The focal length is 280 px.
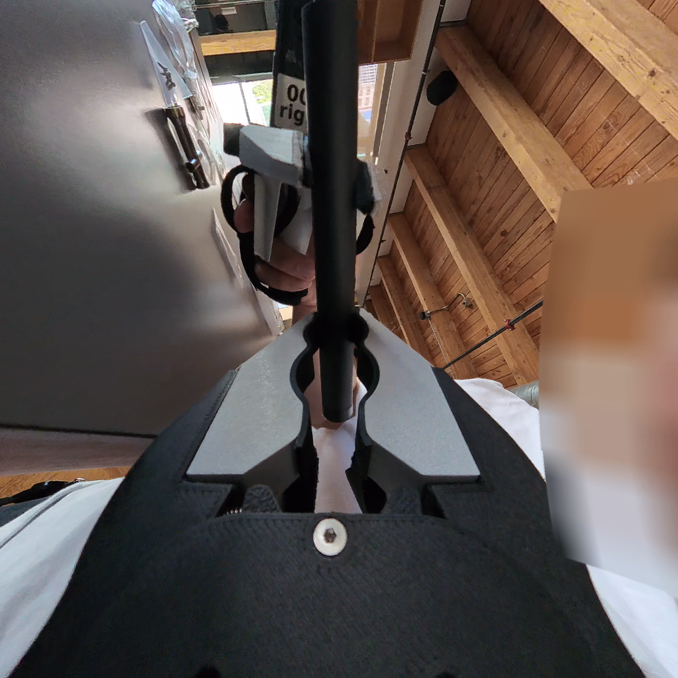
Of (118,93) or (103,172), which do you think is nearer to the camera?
(103,172)

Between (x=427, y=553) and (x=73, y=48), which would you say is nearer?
(x=427, y=553)

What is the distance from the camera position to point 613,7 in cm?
161.5

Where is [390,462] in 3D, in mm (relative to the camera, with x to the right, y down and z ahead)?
(12, 29, 68)

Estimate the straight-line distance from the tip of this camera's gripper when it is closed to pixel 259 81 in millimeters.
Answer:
4244

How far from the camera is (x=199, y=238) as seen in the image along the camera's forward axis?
6.78 inches

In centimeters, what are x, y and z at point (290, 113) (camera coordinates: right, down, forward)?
(-3.4, -16.0, 20.2)

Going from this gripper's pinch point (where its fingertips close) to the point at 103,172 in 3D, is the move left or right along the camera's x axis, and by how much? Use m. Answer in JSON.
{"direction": "left", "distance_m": 0.069}

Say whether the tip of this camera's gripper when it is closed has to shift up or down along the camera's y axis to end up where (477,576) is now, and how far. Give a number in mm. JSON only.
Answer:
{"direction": "down", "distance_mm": 52}

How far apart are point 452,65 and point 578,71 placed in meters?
1.20

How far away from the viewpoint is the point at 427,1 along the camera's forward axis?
8.352 feet

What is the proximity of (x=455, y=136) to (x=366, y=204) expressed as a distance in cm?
421.8

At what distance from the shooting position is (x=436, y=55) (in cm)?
296.7

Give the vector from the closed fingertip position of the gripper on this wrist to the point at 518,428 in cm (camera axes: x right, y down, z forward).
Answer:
(18.4, 10.6, 13.8)

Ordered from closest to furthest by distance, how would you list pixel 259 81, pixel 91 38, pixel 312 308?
pixel 91 38
pixel 312 308
pixel 259 81

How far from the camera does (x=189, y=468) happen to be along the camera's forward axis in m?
0.07

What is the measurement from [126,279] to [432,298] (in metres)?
4.77

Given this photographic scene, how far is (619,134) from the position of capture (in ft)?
6.11

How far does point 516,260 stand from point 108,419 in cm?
352.8

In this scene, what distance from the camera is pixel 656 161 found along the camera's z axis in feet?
5.66

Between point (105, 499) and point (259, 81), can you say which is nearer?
point (105, 499)

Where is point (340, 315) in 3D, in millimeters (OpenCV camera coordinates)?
(1, -10, 120)

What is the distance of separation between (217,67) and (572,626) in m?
4.29

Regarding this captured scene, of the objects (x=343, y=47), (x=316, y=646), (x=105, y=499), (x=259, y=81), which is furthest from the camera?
(x=259, y=81)

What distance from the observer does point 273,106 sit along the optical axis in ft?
0.66

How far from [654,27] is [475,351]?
123.66 inches

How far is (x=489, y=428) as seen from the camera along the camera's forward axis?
7.4 cm
